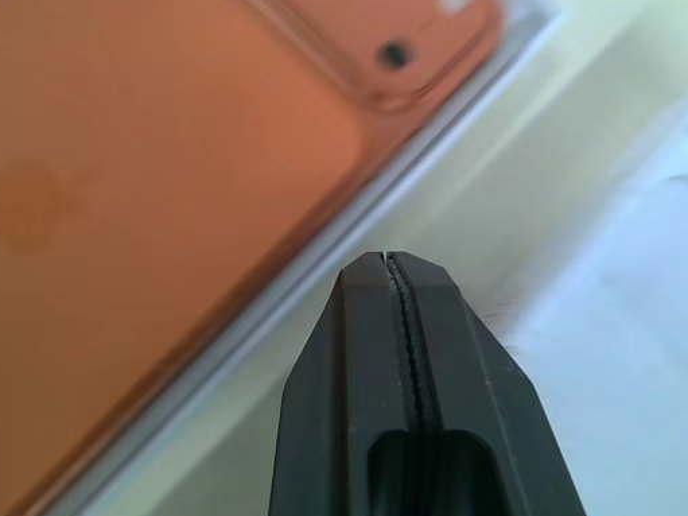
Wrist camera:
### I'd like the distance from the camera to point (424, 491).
Approximately 62mm

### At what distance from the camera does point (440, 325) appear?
Approximately 70mm

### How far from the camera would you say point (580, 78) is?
Approximately 135mm

